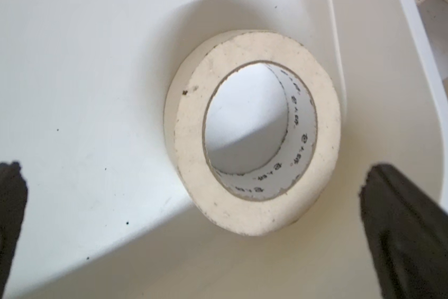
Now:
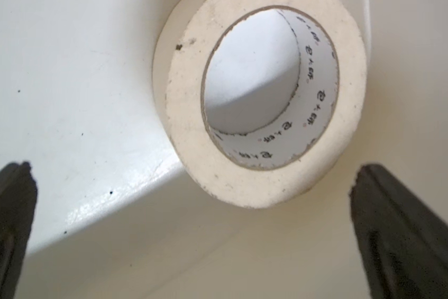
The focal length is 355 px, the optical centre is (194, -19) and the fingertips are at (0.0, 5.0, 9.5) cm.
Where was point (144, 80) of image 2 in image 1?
[157, 123]
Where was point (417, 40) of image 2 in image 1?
[378, 90]
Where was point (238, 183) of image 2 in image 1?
[234, 211]
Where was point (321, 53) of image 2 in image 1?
[302, 101]
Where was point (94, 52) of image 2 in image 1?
[115, 98]
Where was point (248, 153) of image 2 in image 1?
[243, 188]
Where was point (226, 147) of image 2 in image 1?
[225, 181]
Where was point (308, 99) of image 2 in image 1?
[294, 142]
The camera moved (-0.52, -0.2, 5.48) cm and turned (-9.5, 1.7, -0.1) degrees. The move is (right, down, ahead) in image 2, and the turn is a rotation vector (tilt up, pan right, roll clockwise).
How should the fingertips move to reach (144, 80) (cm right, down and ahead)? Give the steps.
Same point in image 1: (157, 123)
Lens distortion: small, but non-square pixels can throw off triangulation
Depth by eye ≈ 19.8 cm
Right of the camera ≈ -2.8 cm
Down from the camera ≈ 5.2 cm
From the fingertips = (right, down, depth) − fingertips = (-2.8, 5.2, 19.8) − (0.0, 5.0, 9.5) = (-2.8, 0.2, 10.3) cm
Between the fingers? no
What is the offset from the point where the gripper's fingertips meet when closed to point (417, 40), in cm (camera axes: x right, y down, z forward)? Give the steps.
Same point in image 1: (378, 90)
Lens distortion: small
Without the rotation = (378, 90) rotated by (9.5, -1.7, 0.1) degrees = (358, 27)
Shift in x = 358 − 417 = -59 px
Pixels from centre = 358 − 194 = 164 px
Depth = (focal length × move right − pixels from centre × move ahead) ÷ shift = (355 × (-0.52) − 164 × 5.48) ÷ (-59) = (-184.6 − 898.72) ÷ (-59) = -1083.32 ÷ (-59) = 18.4 cm
Right of the camera = (x − centre x) × depth ÷ focal length = (417 − 194) × 18.4 ÷ 355 = 11.6 cm
Down from the camera = (y − centre y) × depth ÷ focal length = (40 − (-19)) × 18.4 ÷ 355 = 3.1 cm
From the fingertips = (right, down, depth) − fingertips = (11.6, 3.1, 18.4) − (0.0, 5.0, 9.5) = (11.6, -1.9, 8.9) cm
Between the fingers? no
